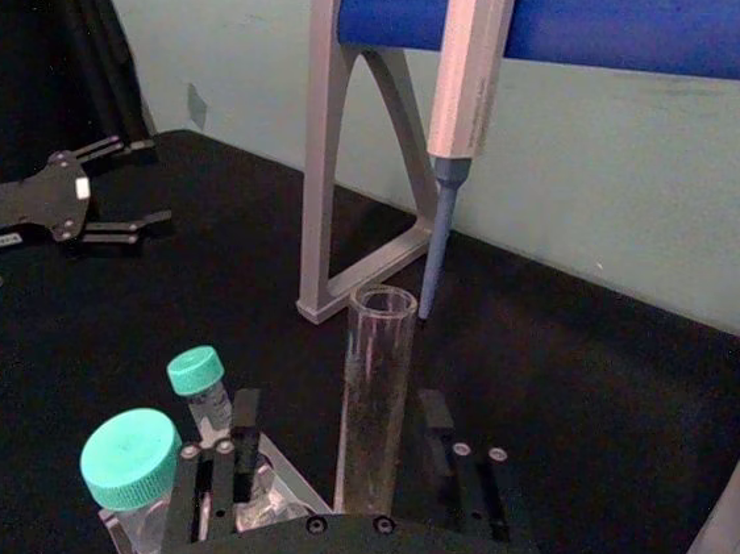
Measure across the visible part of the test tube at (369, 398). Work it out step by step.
Real size ≈ 1.8 cm
Endpoints: (343, 396), (404, 402)
Apparent size = √((404 - 343)² + (402 - 396)²) = 61 px
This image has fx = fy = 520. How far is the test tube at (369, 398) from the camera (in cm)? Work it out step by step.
Depth = focal length × real size / apparent size = 520 × 1.8 / 61 = 15.3 cm
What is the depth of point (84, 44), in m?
0.875
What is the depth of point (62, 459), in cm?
32.8
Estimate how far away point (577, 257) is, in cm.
40.7
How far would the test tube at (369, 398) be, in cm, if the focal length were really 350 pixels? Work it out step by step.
Depth = focal length × real size / apparent size = 350 × 1.8 / 61 = 10.3 cm
